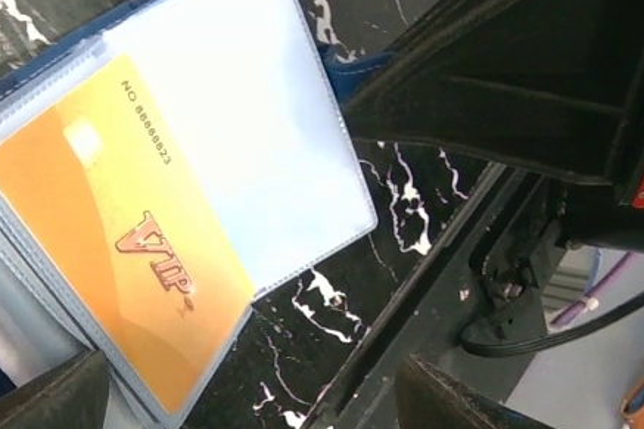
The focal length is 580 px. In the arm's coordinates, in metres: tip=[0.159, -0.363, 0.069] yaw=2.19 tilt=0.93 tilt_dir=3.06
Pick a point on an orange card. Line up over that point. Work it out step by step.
Orange card: at (114, 254)
Where the gripper would land: (192, 344)
Offset right in the image ~ -0.024 m
Offset up in the image ~ 0.028 m
Image right, in the arm's axes = (cos(yaw), sin(yaw)) = (cos(2.19), sin(2.19)) = (-0.580, 0.814)
Image up, in the arm's axes = (-sin(yaw), cos(yaw)) = (-0.814, -0.580)
Move = offset right * image right + offset up * image up = -0.024 * (-0.580, 0.814) + 0.028 * (-0.814, -0.580) = (-0.009, -0.036) m
Target = tip + move = (0.159, -0.363) + (-0.009, -0.036) = (0.150, -0.399) m
Length of the move = sqrt((-0.009)**2 + (-0.036)**2) = 0.037 m
Already lined up (within 0.02 m)? 0.037 >= 0.02, so no
